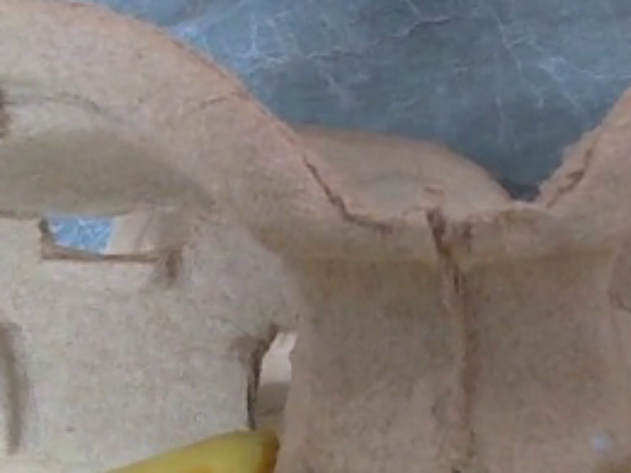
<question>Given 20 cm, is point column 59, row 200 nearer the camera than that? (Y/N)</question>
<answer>Y</answer>
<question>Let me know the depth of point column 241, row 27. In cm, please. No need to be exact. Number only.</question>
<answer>29</answer>
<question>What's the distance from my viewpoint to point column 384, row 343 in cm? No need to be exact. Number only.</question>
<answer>8</answer>
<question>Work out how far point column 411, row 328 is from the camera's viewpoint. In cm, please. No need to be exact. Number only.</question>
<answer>8</answer>
